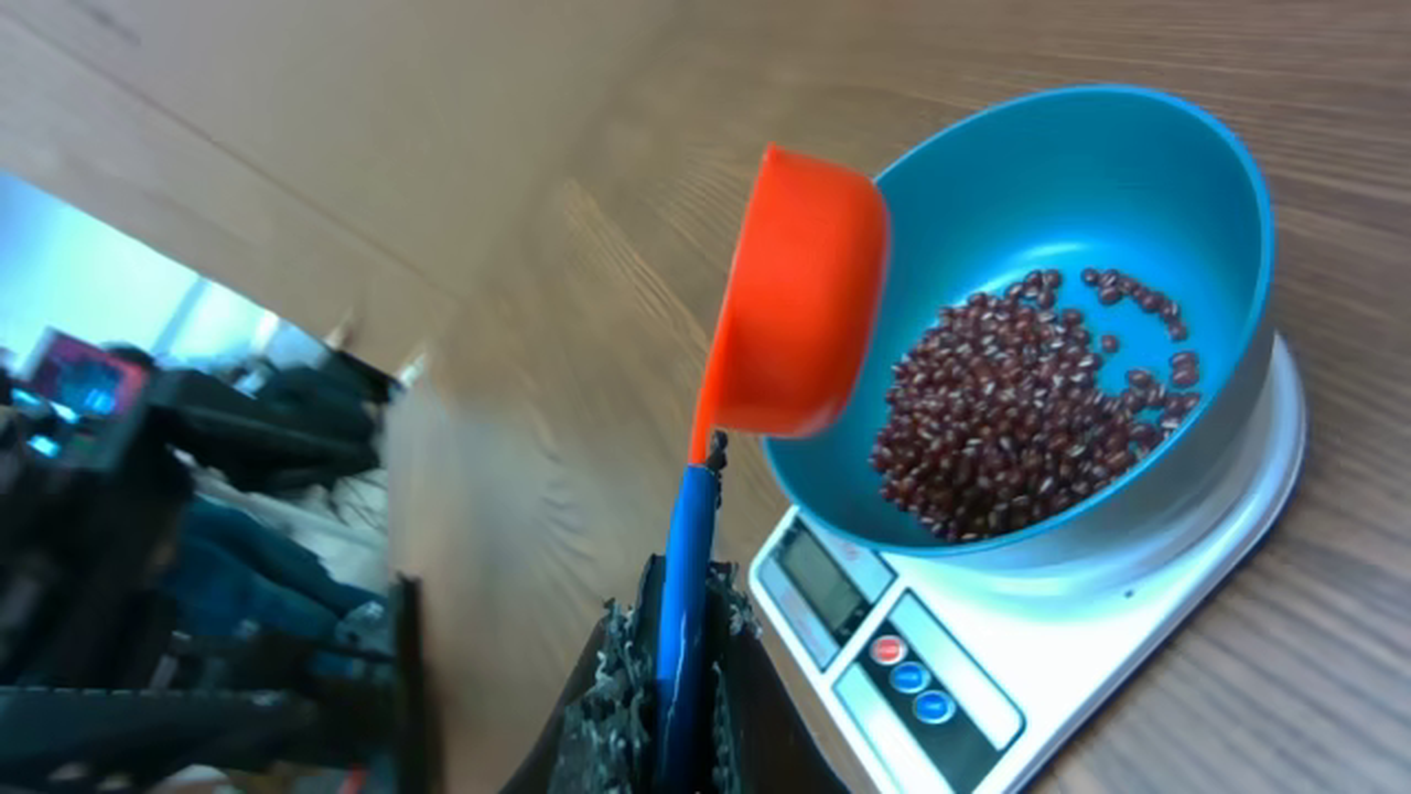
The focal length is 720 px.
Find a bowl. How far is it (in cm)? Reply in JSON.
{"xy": [1090, 177], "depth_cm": 25.1}
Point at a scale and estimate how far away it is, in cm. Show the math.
Location: (962, 662)
Opposite edges: (809, 682), (1275, 519)
Span in the image = sqrt((1275 - 809)^2 + (682 - 519)^2) = 494 px
Actual span ≈ 17.8 cm
Distance = focal length * actual span / span in the image = 720 * 17.8 / 494 = 25.9 cm
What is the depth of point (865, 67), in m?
0.540
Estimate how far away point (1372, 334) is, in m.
0.234
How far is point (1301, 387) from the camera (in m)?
0.241
